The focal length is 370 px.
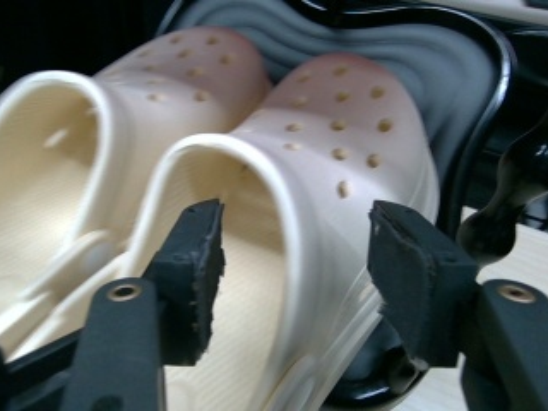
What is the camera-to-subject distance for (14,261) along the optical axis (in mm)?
174

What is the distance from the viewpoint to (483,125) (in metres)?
0.25

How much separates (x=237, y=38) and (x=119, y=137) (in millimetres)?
112

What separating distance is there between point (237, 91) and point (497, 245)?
0.15 metres

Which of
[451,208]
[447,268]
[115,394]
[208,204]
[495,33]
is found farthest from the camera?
[495,33]

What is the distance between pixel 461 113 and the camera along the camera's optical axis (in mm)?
261

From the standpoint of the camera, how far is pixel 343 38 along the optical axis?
300 mm

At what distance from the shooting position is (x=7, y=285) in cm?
17.0

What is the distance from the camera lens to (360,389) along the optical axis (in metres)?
0.18

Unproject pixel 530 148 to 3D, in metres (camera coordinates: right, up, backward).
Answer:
(0.069, 0.016, -0.102)

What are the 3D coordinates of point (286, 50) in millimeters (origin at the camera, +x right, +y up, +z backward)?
(10, 126, -301)

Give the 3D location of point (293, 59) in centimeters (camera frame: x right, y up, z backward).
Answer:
(1.6, 11.7, -29.7)

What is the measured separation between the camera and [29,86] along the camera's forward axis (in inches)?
6.36

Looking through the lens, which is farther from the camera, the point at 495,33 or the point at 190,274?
the point at 495,33

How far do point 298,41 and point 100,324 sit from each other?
29.2 cm

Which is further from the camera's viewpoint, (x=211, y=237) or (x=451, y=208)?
(x=451, y=208)

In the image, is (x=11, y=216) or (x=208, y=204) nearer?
(x=208, y=204)

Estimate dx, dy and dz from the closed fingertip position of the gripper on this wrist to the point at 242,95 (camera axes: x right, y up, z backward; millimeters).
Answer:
(-23, 68, -95)

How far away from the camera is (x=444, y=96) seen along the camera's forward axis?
10.64 inches

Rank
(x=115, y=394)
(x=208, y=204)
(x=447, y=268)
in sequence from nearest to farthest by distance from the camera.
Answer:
(x=115, y=394), (x=447, y=268), (x=208, y=204)

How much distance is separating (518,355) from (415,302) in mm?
24

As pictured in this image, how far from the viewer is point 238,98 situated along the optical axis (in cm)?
20.5

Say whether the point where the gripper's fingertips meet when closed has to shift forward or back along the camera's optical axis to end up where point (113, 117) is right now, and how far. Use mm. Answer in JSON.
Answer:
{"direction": "forward", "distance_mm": 34}

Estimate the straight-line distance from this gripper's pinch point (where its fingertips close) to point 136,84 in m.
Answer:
0.12

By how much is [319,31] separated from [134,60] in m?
0.16

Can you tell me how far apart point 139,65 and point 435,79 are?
20.7 centimetres

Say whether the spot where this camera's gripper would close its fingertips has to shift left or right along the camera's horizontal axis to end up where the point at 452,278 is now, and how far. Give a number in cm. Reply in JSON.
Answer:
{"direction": "right", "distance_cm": 2.8}
